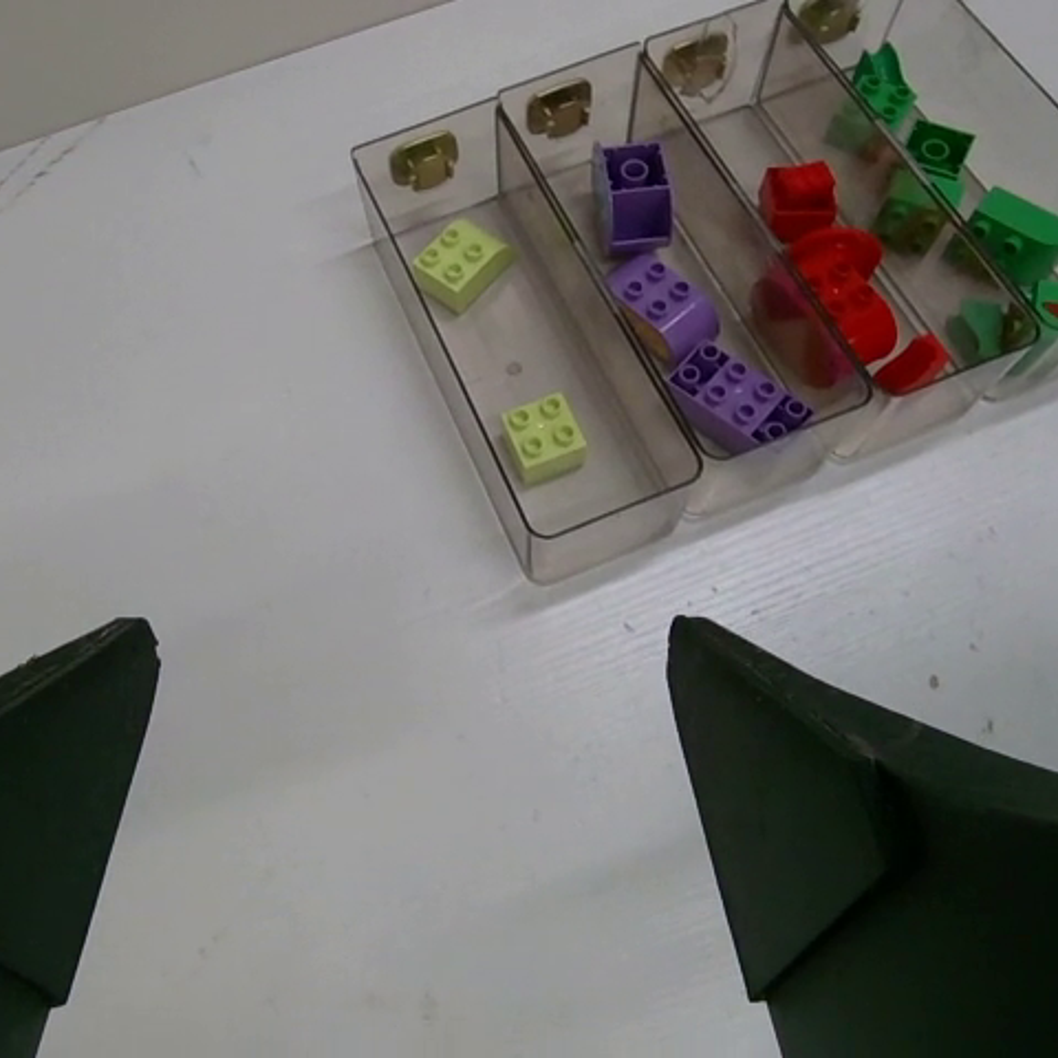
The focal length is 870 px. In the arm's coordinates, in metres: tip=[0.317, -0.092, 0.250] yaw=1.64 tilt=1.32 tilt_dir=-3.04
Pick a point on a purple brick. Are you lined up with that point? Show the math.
Purple brick: pixel (631, 175)
Going straight down, the gripper lands at: (480, 812)
Offset right in the image ≈ 0.086 m
Offset up in the image ≈ 0.308 m
Image right, in the arm's axes = (cos(yaw), sin(yaw)) = (cos(1.64), sin(1.64)) = (-0.069, 0.998)
Image up, in the arm's axes = (-sin(yaw), cos(yaw)) = (-0.998, -0.069)
Move = offset right × image right + offset up × image up = 0.086 × (-0.069, 0.998) + 0.308 × (-0.998, -0.069) = (-0.313, 0.065) m
Goal = tip + move = (0.317, -0.092) + (-0.313, 0.065) = (0.004, -0.027) m
Distance to move = √((-0.313)² + 0.065²) = 0.320 m
Lined up (within 0.02 m)? 0.320 ≥ 0.02, so no
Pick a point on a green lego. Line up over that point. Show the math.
Green lego: pixel (463, 263)
Going straight down, the gripper lands at: (480, 812)
Offset right in the image ≈ -0.001 m
Offset up in the image ≈ 0.269 m
Image right, in the arm's axes = (cos(yaw), sin(yaw)) = (cos(1.64), sin(1.64)) = (-0.069, 0.998)
Image up, in the arm's axes = (-sin(yaw), cos(yaw)) = (-0.998, -0.069)
Move = offset right × image right + offset up × image up = -0.001 × (-0.069, 0.998) + 0.269 × (-0.998, -0.069) = (-0.268, -0.020) m
Goal = tip + move = (0.317, -0.092) + (-0.268, -0.020) = (0.049, -0.112) m
Distance to move = √((-0.268)² + (-0.020)²) = 0.269 m
Lined up before the move (within 0.02 m)? 0.269 ≥ 0.02, so no
